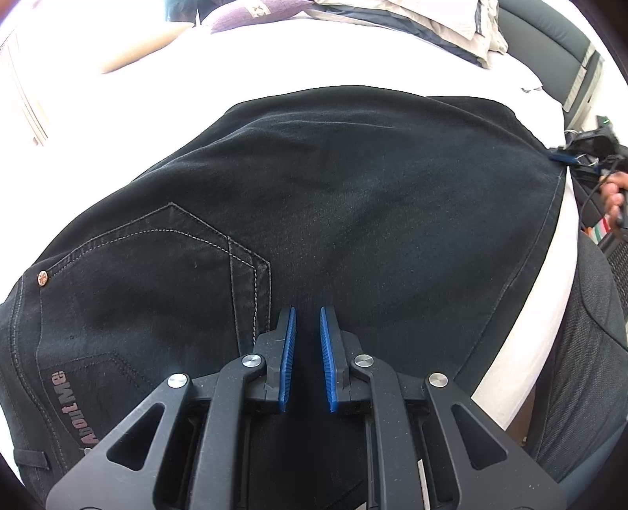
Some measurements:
Going straight from pixel (117, 289) to the white bed sheet at (314, 54) covers 46cm.
Going straight from pixel (363, 146) to pixel (209, 384) covers 20cm.
Going straight from pixel (170, 417) to pixel (319, 459) covers 10cm.
Going straight from pixel (309, 151) to pixel (345, 138) covers 4cm.
The white bed sheet at (314, 54) appears at a camera distance of 33cm.
Between pixel (117, 289) and pixel (345, 138), the one lying at greater depth is pixel (345, 138).
The estimated depth of pixel (319, 459) from the camera is 11cm.
